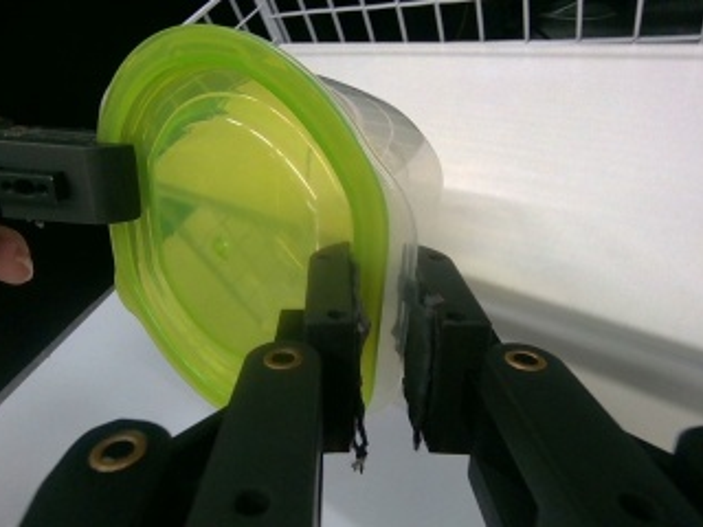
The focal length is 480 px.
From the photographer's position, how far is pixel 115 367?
0.474 meters

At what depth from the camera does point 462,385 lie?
7.6cm

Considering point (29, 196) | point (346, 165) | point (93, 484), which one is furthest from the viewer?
point (29, 196)

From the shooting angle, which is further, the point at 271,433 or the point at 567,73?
the point at 567,73

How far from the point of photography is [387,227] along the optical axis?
102 mm

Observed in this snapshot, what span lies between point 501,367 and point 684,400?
296mm

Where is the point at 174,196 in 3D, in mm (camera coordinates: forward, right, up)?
(147, -56, 21)

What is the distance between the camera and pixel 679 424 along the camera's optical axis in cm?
28.8

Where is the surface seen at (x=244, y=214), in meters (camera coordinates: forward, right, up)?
(0.137, -0.031, 0.014)

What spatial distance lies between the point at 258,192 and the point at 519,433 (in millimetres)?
97

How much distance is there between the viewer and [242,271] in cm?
14.6

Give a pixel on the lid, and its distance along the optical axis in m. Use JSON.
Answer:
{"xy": [227, 236], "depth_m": 0.143}

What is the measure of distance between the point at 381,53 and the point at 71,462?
0.961 feet

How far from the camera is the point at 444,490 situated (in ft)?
1.035

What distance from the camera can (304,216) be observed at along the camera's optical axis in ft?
0.418

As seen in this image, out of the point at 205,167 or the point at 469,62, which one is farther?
the point at 469,62

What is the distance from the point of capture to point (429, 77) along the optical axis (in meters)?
0.274

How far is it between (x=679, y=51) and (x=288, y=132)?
7.57 inches
